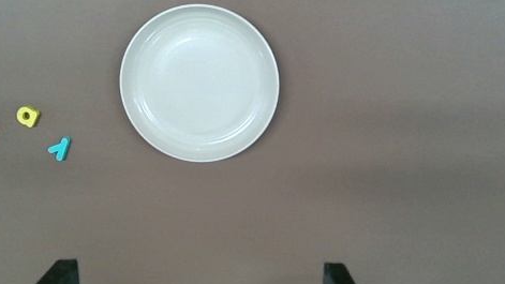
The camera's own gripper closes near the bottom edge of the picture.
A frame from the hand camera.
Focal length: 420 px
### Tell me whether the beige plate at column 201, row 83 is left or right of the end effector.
left

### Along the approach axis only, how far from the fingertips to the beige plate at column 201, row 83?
That'd be 0.384 m.

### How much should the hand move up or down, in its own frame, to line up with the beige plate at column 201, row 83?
It's 0.064 m up.

